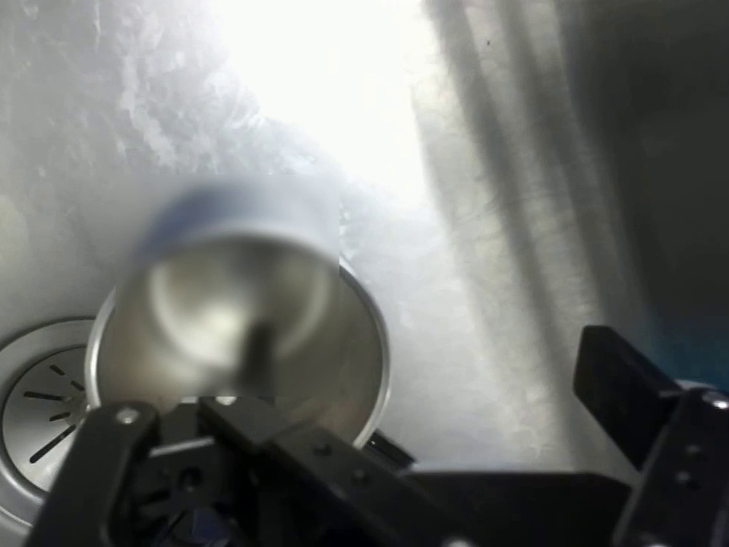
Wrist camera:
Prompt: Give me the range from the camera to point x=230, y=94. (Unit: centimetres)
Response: From where the picture was taken, point x=230, y=94 is about 22.3 centimetres away.

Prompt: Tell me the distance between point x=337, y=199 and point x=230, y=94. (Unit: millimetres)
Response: Measured in 3D, the distance from point x=337, y=199 to point x=230, y=94 is 62 millimetres.

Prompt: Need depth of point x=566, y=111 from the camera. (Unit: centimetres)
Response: Seen from the camera, point x=566, y=111 lies at a depth of 25.9 centimetres.

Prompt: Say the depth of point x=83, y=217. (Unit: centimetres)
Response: The distance between the lens and point x=83, y=217 is 22.0 centimetres.

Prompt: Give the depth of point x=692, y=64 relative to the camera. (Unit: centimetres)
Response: The range from the camera to point x=692, y=64 is 20.4 centimetres.

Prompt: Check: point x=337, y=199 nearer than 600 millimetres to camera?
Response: Yes.

